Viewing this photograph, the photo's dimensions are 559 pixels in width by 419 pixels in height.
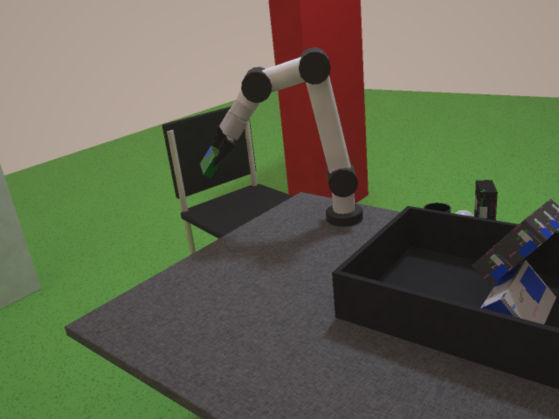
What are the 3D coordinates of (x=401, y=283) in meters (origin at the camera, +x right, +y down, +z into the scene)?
(0.303, 0.184, 1.322)

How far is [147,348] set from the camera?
3.903 ft

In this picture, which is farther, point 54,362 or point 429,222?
point 54,362

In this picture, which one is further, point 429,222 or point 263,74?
point 263,74

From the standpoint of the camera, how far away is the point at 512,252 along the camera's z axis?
41.97 inches

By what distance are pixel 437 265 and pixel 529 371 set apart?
436 millimetres

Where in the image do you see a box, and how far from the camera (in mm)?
[521,295], 1067 mm

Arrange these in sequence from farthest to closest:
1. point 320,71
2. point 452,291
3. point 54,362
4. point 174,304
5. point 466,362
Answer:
point 54,362 > point 320,71 > point 174,304 > point 452,291 > point 466,362

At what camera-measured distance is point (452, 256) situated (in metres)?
1.42

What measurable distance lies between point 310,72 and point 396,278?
612 mm

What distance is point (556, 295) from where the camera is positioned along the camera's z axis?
3.964ft

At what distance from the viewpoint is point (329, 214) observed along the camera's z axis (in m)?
1.67

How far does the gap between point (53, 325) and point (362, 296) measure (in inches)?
71.08

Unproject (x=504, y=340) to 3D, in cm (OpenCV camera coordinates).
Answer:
(41.5, 24.3, 98.2)

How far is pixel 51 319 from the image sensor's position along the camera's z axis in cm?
248.8

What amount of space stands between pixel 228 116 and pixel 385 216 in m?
0.58

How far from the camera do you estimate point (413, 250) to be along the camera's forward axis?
57.68 inches

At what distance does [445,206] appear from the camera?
4.884ft
